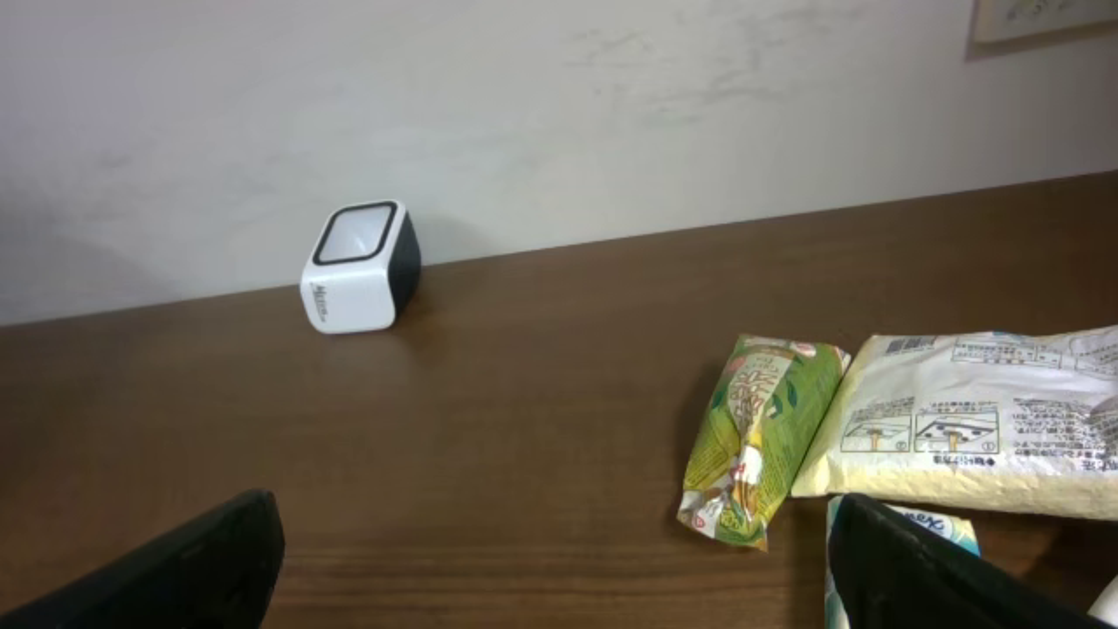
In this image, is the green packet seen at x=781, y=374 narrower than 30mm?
No.

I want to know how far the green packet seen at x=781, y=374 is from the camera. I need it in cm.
29.9cm.

